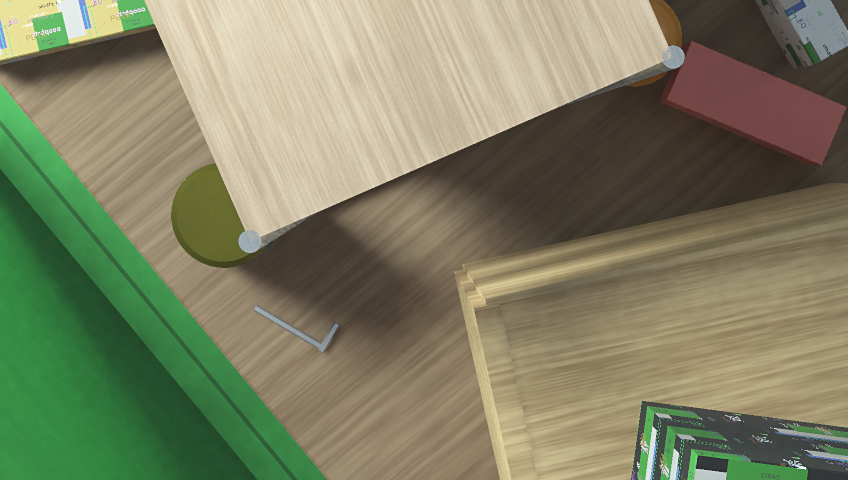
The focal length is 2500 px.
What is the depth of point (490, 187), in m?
1.680
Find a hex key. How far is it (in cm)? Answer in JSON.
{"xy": [299, 332], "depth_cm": 167.7}
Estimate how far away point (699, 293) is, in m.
1.257
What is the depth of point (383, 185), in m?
1.680
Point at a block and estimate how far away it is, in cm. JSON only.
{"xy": [753, 104], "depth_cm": 163.5}
